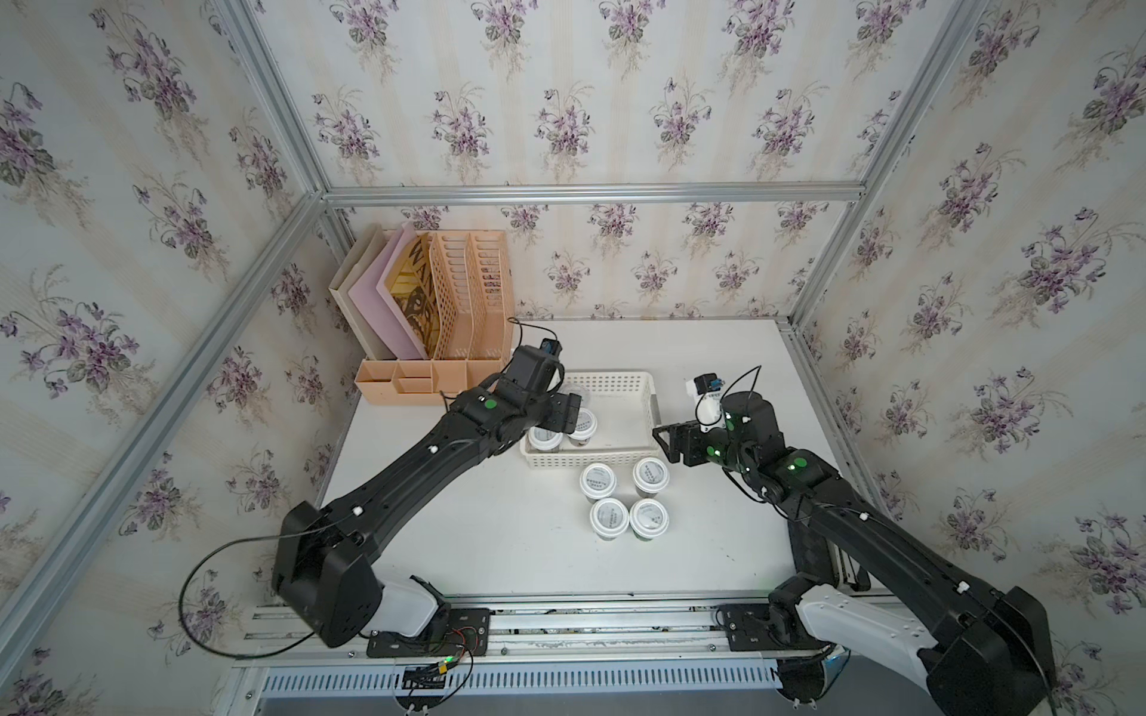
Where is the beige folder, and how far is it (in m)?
(369, 339), 0.963 m
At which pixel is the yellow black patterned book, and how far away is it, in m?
(422, 316), 1.033 m
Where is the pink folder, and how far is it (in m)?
(387, 320), 0.935 m
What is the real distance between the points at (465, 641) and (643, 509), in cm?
37.6
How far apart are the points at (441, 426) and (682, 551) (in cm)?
56.2
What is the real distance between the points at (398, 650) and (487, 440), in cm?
47.3
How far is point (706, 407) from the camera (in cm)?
71.6
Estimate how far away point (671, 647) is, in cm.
73.5
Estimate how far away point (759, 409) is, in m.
0.593
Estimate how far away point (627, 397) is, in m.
1.059
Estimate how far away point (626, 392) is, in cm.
105.8
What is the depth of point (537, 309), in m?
1.248
